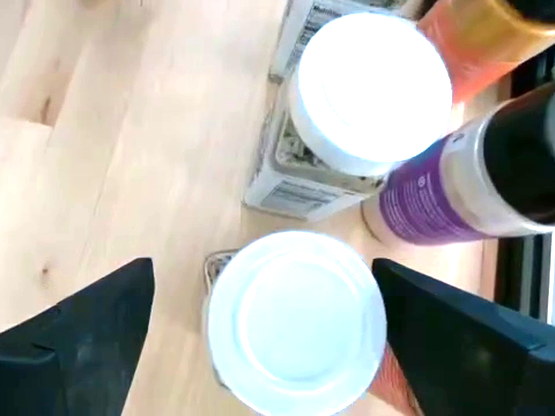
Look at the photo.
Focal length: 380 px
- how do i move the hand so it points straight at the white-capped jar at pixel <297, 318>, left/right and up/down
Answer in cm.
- 0.6 cm right / 0.0 cm down
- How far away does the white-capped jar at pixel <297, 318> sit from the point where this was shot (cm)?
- 9.0 cm
